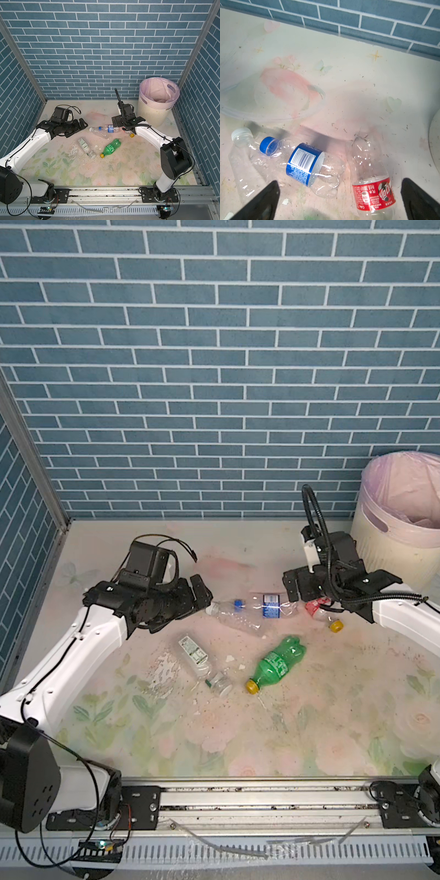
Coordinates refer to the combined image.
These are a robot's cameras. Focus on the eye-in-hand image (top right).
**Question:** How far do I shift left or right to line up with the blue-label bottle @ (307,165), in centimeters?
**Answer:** 4.8 cm left

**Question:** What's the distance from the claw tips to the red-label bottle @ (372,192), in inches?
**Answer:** About 4.2 in

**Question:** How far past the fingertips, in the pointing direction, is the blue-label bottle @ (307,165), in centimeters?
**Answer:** About 7.8 cm

